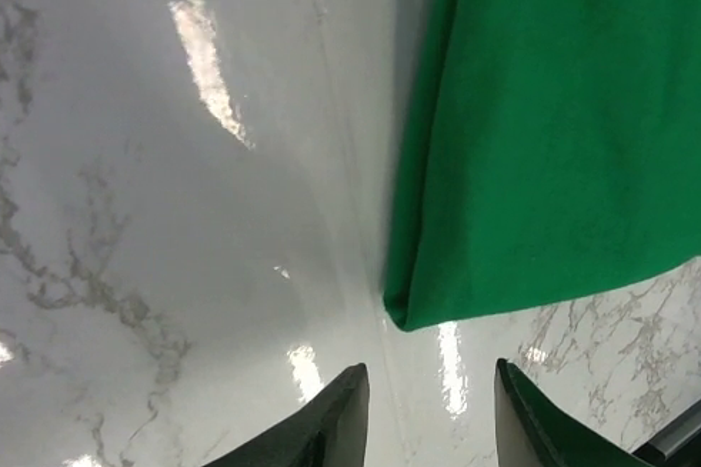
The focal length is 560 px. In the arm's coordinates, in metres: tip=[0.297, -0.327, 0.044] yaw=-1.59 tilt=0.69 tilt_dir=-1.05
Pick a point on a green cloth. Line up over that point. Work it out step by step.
Green cloth: at (596, 102)
Where the gripper would land: (365, 321)
Error right in the picture ≈ 0.076 m
Error up in the picture ≈ 0.058 m
Picture right, in the arm's axes = (cos(yaw), sin(yaw)) = (cos(-1.59), sin(-1.59)) = (-0.019, -1.000)
Picture up, in the arm's axes = (-sin(yaw), cos(yaw)) = (1.000, -0.019)
Move = error right × picture right + error up × picture up = 0.076 × (-0.019, -1.000) + 0.058 × (1.000, -0.019) = (0.057, -0.077) m
Target = tip + move = (0.297, -0.327) + (0.057, -0.077) = (0.354, -0.404) m
Distance to move = √(0.057² + (-0.077)²) = 0.096 m
Lined up to begin with (within 0.02 m)? 0.096 ≥ 0.02, so no
